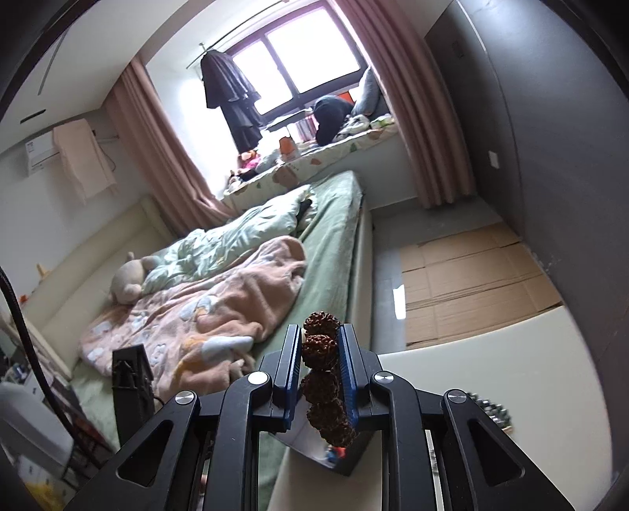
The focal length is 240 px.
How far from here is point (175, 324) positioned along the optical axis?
0.571m

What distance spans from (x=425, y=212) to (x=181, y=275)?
1557mm

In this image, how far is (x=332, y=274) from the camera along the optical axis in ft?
2.112

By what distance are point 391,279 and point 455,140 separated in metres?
0.992

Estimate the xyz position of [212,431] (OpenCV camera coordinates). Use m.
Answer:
(-0.035, 0.054, 0.062)

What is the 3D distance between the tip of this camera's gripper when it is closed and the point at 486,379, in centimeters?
26.0

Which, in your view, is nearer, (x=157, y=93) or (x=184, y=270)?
(x=184, y=270)

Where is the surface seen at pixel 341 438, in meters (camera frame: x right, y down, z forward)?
(0.013, 0.089, 0.106)

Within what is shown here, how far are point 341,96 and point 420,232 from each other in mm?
1617

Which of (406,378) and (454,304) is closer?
(406,378)

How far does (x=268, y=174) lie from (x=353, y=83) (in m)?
1.393

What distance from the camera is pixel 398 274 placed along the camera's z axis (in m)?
1.180

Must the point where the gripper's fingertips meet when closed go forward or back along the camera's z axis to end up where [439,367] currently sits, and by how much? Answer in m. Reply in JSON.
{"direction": "forward", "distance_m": 0.158}

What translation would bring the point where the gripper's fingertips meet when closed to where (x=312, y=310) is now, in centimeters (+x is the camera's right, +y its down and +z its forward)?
(-1.4, 5.2, 39.9)

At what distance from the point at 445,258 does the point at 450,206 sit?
0.584 m

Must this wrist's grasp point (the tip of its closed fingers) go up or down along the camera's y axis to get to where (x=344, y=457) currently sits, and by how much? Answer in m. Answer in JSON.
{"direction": "down", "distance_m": 0.158}

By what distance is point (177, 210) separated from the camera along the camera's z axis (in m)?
1.913

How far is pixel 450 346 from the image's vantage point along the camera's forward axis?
301 mm

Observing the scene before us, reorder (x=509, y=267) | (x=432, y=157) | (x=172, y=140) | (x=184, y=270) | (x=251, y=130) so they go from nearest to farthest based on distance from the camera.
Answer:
(x=509, y=267)
(x=184, y=270)
(x=432, y=157)
(x=172, y=140)
(x=251, y=130)

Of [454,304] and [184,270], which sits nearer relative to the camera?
[454,304]

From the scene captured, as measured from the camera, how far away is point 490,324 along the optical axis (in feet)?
2.317

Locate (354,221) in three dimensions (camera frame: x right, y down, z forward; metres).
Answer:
(0.162, -0.219, 1.051)

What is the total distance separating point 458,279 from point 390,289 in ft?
1.079

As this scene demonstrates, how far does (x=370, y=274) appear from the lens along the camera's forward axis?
3.517 feet

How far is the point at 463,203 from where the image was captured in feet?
4.656

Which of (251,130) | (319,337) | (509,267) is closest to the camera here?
(319,337)

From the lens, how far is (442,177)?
1.320 metres
